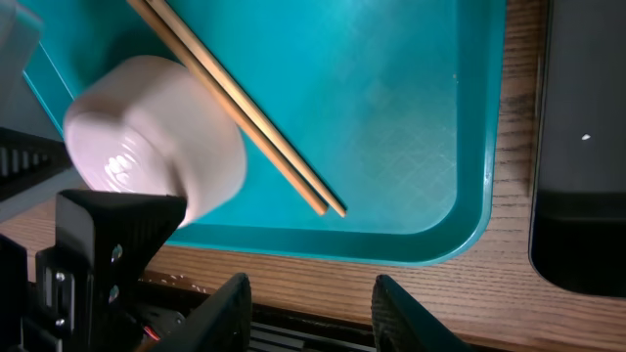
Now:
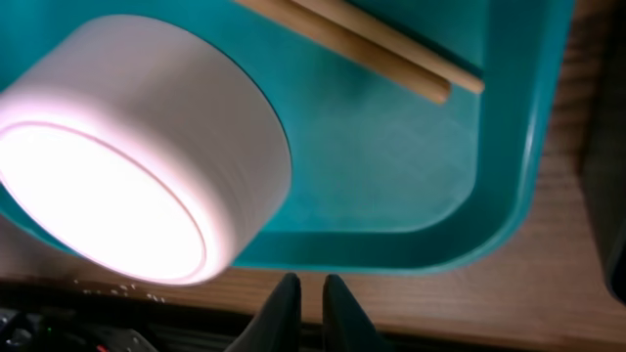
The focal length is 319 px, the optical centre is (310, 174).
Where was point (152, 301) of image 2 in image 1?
[195, 291]
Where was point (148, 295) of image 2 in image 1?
[192, 286]
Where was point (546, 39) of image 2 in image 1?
[488, 108]
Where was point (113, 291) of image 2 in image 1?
[163, 281]
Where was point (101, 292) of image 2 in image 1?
[152, 281]
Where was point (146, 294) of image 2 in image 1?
[191, 285]
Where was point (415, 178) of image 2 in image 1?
[415, 193]
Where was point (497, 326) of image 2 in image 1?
[483, 325]
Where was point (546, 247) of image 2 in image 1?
[514, 254]
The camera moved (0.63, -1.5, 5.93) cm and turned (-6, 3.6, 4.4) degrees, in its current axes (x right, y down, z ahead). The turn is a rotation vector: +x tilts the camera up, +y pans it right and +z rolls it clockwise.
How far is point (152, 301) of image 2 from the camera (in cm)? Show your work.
In image 1: (195, 291)
Lens distortion: small
Corrected for the turn = (195, 291) rotated by (6, -3.6, -4.4) degrees = (184, 266)
Disparity in y = 266 − 301 = -35 px
Pixels from centre = 266 − 174 = 92 px
Depth = (focal length × move down − pixels from centre × move ahead) ÷ disparity = (319 × (-1.5) − 92 × 5.93) ÷ (-35) = (-478.5 − 545.56) ÷ (-35) = -1024.06 ÷ (-35) = 29.3 cm
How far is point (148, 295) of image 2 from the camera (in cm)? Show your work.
In image 1: (192, 286)
Lens distortion: small
Corrected for the turn = (192, 286) rotated by (6, -3.6, -4.4) degrees = (181, 261)
Disparity in y = 261 − 295 = -34 px
Pixels from centre = 261 − 174 = 87 px
Depth = (focal length × move down − pixels from centre × move ahead) ÷ disparity = (319 × (-1.5) − 87 × 5.93) ÷ (-34) = (-478.5 − 515.91) ÷ (-34) = -994.41 ÷ (-34) = 29.2 cm
